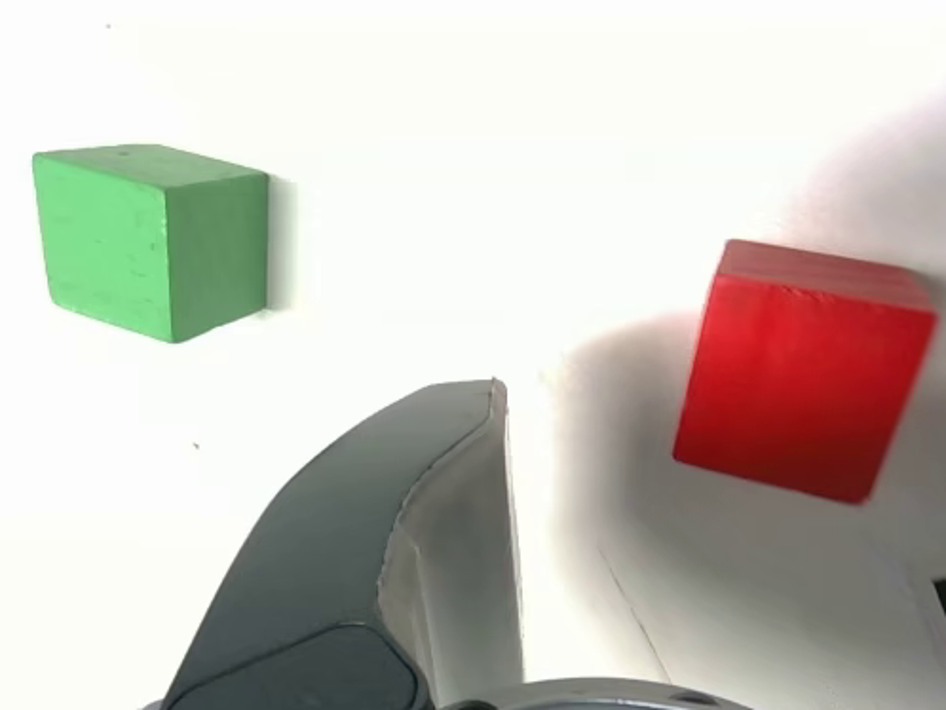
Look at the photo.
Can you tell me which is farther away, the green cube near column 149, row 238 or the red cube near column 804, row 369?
green cube
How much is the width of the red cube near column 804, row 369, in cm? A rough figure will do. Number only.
4
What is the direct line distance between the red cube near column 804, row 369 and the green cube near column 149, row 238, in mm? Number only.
152
